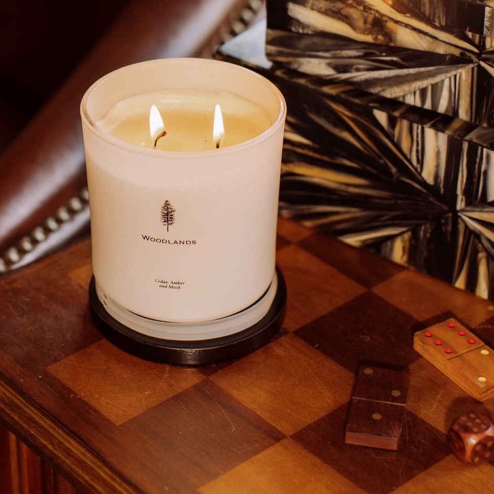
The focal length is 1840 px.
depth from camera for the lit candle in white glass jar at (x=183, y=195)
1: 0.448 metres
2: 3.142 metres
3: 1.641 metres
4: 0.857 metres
4

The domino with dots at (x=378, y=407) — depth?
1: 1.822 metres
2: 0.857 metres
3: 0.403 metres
2

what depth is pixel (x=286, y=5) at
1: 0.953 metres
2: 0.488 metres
1

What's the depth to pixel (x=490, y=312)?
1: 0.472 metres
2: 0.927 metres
2

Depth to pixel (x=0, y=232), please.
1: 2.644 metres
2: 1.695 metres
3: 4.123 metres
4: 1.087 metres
4

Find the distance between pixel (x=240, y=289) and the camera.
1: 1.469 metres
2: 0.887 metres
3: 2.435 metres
2

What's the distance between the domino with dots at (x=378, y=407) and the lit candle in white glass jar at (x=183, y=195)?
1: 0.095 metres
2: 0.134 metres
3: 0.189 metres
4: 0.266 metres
2

